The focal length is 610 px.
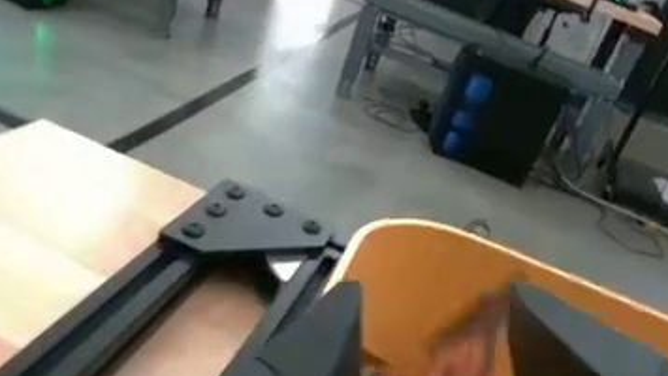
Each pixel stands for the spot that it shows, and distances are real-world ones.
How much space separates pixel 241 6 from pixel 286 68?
949mm

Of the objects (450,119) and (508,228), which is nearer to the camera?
(508,228)

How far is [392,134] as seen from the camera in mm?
2794

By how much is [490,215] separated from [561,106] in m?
0.572

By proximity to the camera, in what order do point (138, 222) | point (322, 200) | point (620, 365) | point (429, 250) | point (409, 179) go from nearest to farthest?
point (620, 365) → point (429, 250) → point (138, 222) → point (322, 200) → point (409, 179)

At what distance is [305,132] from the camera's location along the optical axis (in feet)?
8.405

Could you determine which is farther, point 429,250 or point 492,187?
point 492,187

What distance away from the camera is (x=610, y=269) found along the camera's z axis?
7.342 ft

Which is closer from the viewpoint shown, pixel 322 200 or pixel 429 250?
pixel 429 250

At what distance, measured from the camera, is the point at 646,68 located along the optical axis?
10.063 feet

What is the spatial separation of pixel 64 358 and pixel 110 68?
2.544m

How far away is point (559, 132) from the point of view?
288.6 cm

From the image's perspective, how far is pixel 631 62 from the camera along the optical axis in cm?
260.3

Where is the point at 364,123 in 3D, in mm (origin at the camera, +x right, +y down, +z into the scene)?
(143, -297, 2814)

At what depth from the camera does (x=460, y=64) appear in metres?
2.616

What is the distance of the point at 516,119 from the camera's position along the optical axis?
2.561 metres

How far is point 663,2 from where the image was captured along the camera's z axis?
300.1cm

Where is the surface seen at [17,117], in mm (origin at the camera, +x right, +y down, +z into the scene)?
(-1023, -228, 2032)

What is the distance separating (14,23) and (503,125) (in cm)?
212.6

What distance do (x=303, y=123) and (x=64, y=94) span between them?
0.925 metres

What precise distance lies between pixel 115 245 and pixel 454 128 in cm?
248.5

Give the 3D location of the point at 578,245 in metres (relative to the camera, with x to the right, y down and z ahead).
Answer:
(0.961, 0.225, 2.334)

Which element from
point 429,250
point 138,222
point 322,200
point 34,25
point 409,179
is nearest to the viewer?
point 429,250
